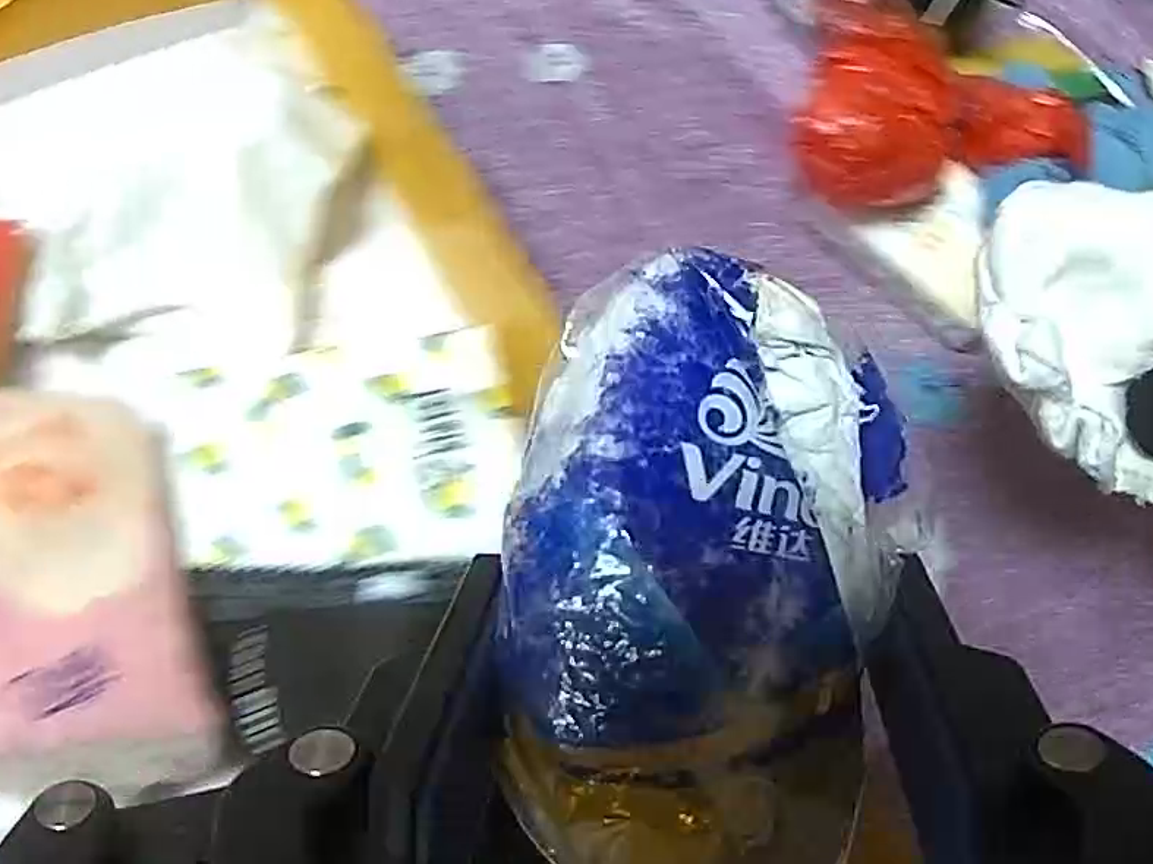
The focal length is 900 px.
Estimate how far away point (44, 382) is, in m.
0.169
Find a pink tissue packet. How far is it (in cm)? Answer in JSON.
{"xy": [43, 573], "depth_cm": 12.2}
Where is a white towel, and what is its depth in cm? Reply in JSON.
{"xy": [1112, 309], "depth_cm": 15.1}
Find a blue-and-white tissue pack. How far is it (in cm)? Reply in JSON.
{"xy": [695, 514], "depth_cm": 9.9}
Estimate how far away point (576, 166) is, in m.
0.256
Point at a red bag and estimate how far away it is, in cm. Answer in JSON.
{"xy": [870, 119], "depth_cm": 22.7}
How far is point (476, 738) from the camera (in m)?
0.088
